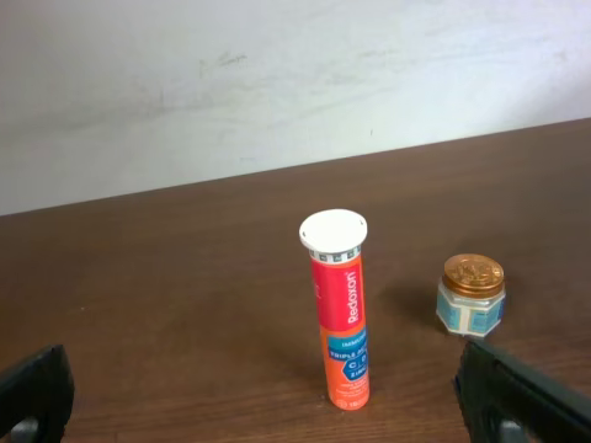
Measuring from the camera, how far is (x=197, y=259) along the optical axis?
44.5cm

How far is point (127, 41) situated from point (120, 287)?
0.340 m

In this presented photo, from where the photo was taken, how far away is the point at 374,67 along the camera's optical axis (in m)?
0.571

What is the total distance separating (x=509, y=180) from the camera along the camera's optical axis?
1.636ft

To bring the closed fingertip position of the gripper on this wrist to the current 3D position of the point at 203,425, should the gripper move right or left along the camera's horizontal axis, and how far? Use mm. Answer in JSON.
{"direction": "left", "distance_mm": 55}

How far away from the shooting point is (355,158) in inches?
24.73

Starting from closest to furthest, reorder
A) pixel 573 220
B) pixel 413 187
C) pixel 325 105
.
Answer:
pixel 573 220
pixel 413 187
pixel 325 105

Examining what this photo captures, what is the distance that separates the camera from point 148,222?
0.543m

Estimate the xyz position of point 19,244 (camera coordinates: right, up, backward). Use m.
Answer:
(-0.394, -0.032, -0.541)

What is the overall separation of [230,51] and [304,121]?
5.71 inches

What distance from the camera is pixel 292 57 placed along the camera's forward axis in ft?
1.826

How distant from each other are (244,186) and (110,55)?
0.261 m

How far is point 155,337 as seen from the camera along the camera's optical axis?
13.59 inches

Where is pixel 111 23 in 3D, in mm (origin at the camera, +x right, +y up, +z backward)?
(-247, 266, -518)

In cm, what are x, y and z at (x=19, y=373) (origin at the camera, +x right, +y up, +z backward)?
(-5.4, -3.0, -7.4)

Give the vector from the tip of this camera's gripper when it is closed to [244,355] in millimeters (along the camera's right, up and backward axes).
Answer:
(-34, -72, -221)

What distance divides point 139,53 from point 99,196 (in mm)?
243

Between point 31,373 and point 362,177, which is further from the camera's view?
point 362,177

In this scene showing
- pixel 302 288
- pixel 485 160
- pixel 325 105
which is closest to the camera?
pixel 302 288

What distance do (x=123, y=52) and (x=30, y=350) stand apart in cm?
39.9

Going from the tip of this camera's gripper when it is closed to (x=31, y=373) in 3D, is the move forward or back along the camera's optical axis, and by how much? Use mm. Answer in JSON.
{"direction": "back", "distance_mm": 19}

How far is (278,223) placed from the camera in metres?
0.488

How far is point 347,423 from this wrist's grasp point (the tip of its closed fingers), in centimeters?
19.2

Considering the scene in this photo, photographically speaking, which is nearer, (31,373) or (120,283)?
(31,373)

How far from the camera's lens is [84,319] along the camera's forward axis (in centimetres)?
38.0

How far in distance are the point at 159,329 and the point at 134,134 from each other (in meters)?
0.354

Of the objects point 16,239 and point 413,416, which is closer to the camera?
point 413,416
